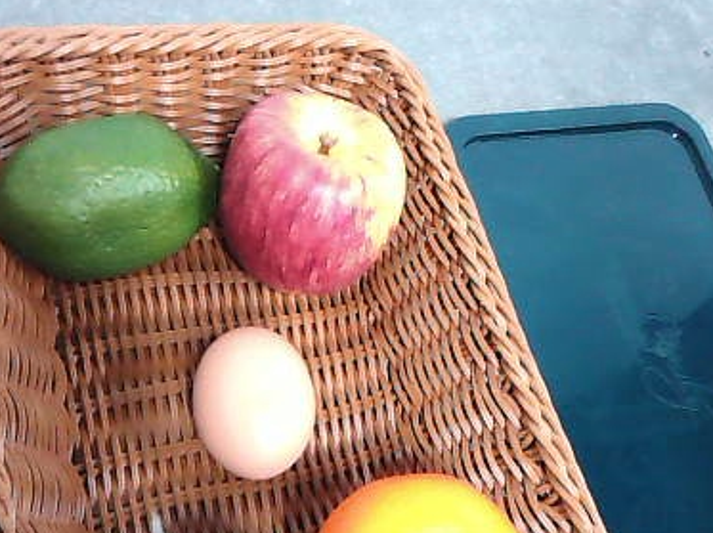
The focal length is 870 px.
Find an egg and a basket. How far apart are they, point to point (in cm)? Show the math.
Egg: pixel (257, 402), depth ≈ 30.4 cm
Basket: pixel (8, 419), depth ≈ 27.1 cm
Offset across the image ≈ 7.4 cm
Depth offset = 30.4 - 27.1 = 3.3 cm
Distance = sqrt(offset across the image^2 + depth offset^2) = sqrt(7.4^2 + 3.3^2) = 8.1 cm
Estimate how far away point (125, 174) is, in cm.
30.8
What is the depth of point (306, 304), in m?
0.370
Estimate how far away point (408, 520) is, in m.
0.282
